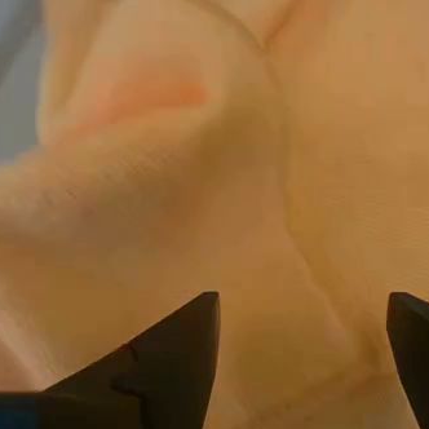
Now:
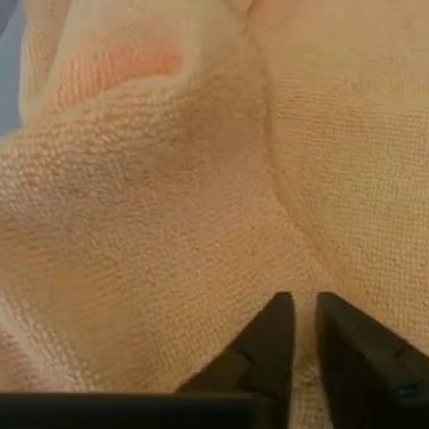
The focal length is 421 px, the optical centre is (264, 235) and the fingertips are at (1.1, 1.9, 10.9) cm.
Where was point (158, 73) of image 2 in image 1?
[182, 104]
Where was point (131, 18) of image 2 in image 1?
[157, 49]
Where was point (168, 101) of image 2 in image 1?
[191, 132]
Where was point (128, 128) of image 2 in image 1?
[149, 155]
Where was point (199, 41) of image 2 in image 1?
[224, 77]
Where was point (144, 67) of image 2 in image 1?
[167, 99]
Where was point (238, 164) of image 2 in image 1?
[250, 196]
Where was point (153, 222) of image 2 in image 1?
[164, 246]
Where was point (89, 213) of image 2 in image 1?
[103, 236]
